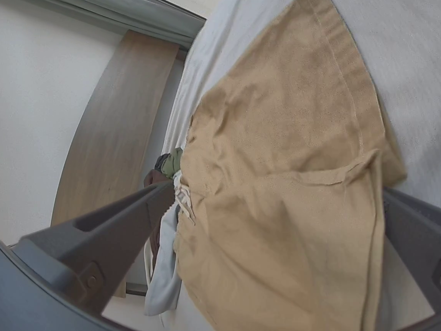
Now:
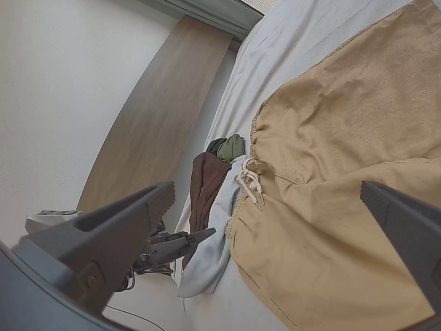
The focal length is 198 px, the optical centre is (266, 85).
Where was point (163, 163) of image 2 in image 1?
[123, 184]
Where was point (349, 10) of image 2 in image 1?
[258, 9]
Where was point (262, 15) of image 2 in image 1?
[204, 20]
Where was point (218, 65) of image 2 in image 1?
[166, 77]
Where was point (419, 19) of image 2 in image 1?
[307, 8]
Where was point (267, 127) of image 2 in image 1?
[194, 139]
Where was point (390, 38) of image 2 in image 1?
[282, 35]
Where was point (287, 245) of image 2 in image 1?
[211, 258]
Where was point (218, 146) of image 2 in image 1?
[162, 162]
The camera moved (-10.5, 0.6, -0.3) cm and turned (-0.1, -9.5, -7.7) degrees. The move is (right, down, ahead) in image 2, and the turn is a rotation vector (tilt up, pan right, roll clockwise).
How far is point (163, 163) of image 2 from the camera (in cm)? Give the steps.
Same point in image 1: (123, 184)
Lens distortion: too large to triangulate
Depth ≈ 88.4 cm
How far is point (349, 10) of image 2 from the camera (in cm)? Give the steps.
Same point in image 1: (258, 9)
Lens distortion: too large to triangulate
Depth ≈ 38.3 cm
